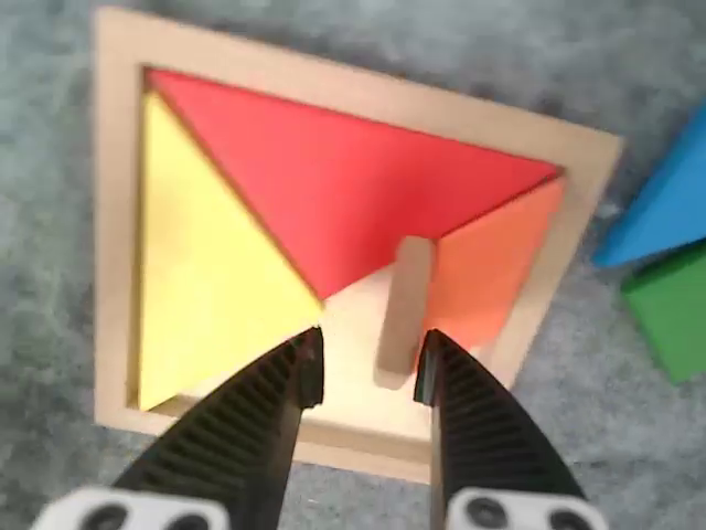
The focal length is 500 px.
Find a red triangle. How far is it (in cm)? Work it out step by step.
Pixel: (339, 184)
Edge pixels: (312, 287), (354, 117)
Size in the image = √((354 − 312)² + (287 − 117)²) = 175 px
Real size ≈ 4.8 cm
Depth = focal length × real size / size in the image = 500 × 4.8 / 175 = 13.7 cm
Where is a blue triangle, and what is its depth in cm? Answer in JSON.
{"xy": [665, 220], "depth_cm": 12.5}
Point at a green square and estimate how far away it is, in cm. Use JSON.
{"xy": [665, 297], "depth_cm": 13.7}
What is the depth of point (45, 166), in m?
0.135
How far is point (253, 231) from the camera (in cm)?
13.2
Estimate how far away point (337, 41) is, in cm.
11.6
